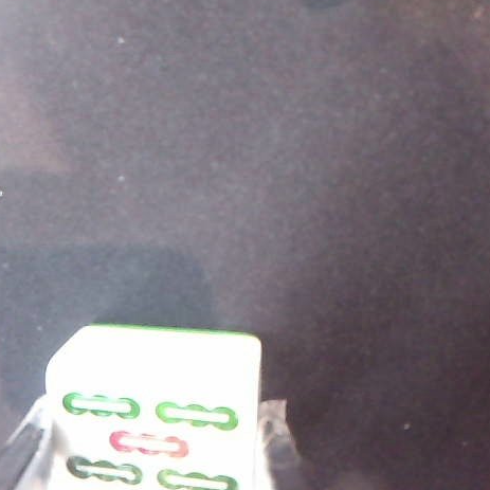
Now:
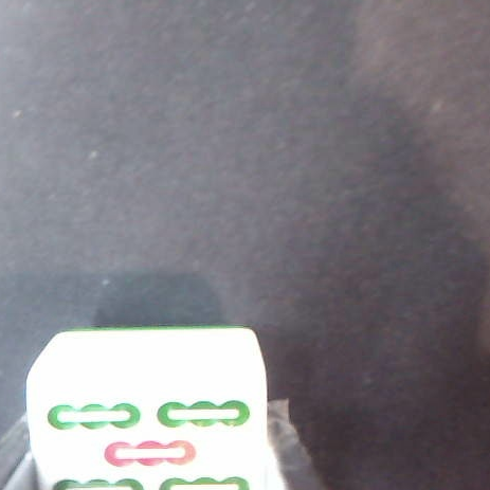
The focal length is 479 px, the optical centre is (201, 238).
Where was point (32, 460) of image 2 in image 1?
on the gripper
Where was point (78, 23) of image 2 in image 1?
out of view
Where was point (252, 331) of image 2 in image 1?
moved
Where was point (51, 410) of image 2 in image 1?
moved
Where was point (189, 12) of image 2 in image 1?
out of view
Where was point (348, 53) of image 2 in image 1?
out of view
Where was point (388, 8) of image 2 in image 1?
out of view
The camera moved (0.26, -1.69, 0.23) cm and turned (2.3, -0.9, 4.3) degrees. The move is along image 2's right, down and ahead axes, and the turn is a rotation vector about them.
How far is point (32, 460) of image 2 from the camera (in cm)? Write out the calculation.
Same point in image 1: it moves with the camera, so can't triangulate
Depth ≈ 8.2 cm
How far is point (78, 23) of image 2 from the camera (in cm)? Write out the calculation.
Same point in image 1: out of view, so can't triangulate
Depth ≈ 9.6 cm
